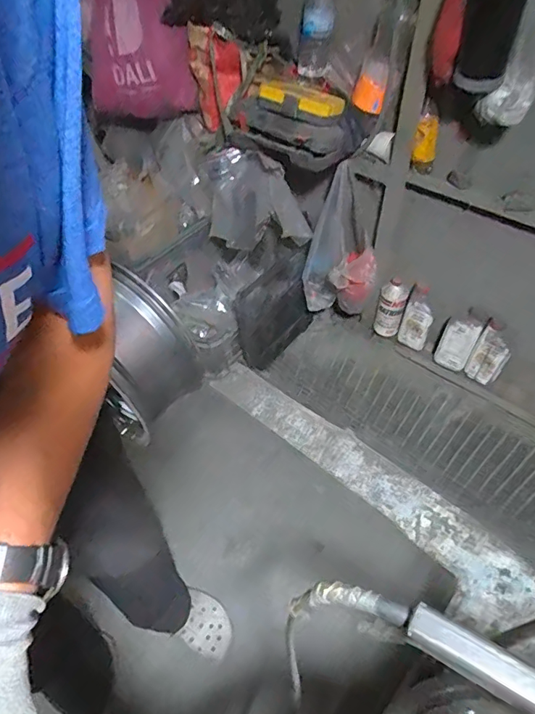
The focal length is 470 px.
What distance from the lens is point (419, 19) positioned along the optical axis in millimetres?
938

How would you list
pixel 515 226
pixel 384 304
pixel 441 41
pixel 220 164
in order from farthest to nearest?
pixel 384 304
pixel 220 164
pixel 515 226
pixel 441 41

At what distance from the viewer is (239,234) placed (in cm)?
136.7

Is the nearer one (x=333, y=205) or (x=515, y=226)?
(x=515, y=226)

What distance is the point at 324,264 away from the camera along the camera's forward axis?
132.9cm

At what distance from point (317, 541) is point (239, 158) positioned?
98.5 centimetres

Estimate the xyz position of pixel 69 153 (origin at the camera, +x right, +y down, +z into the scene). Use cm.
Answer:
(-9.0, -9.3, 21.3)

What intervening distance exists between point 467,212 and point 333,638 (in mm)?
1044

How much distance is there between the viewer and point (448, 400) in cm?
146.6

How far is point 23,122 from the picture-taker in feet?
0.609

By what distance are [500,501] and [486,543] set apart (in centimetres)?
15.6

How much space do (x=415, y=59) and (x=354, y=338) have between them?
82.7 cm

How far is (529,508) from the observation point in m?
1.231

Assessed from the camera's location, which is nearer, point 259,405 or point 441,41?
point 441,41

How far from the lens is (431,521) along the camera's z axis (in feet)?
3.870

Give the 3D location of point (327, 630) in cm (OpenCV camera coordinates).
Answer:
(13.6, 61.9, 106.0)

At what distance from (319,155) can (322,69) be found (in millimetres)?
292

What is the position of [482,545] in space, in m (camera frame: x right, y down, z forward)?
(0.524, 0.459, 1.139)

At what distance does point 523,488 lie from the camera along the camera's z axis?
4.086 feet

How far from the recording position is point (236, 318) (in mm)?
1415

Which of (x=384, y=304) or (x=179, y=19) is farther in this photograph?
(x=384, y=304)

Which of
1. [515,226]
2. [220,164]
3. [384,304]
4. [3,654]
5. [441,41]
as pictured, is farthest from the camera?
[384,304]

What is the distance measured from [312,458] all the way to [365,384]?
0.285 m
